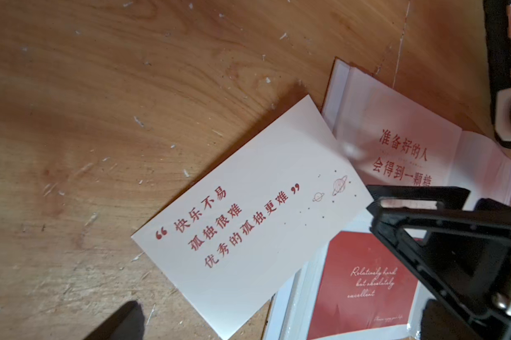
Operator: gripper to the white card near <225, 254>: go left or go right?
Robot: Left.
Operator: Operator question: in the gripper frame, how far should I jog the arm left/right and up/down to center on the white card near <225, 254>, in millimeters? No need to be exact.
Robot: Left 39 millimetres, then down 57 millimetres.
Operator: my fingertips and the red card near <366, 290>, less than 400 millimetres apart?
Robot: Yes.
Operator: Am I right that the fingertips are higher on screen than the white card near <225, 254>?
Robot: No.
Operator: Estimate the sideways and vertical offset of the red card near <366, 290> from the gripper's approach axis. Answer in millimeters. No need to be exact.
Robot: Right 84 millimetres, then down 145 millimetres.
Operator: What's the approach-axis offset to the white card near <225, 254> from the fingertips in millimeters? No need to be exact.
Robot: 84 millimetres.
